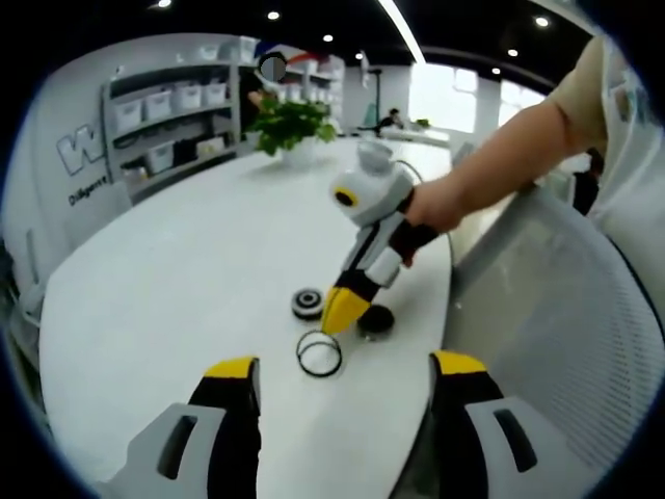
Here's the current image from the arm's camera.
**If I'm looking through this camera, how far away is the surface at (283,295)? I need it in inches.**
The surface at (283,295) sits about 11.1 inches away.

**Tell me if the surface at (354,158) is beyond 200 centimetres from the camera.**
no

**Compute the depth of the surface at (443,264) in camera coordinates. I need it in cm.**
I'd say 33.3 centimetres.

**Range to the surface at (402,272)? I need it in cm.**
32.0 centimetres.

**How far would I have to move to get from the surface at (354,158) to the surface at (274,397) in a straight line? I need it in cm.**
That's roughly 99.7 centimetres.

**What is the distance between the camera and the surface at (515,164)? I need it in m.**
I'd estimate 0.179 metres.

